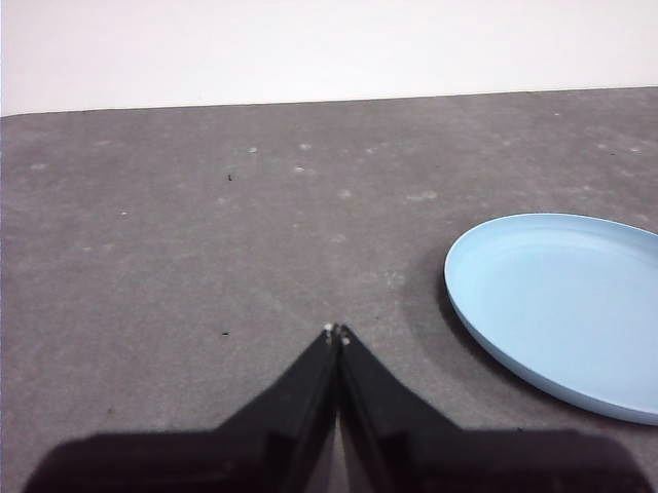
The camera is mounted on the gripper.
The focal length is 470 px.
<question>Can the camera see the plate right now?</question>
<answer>yes</answer>
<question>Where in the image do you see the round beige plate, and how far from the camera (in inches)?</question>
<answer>round beige plate not found</answer>
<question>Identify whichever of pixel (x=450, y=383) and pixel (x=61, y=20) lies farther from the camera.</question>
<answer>pixel (x=61, y=20)</answer>
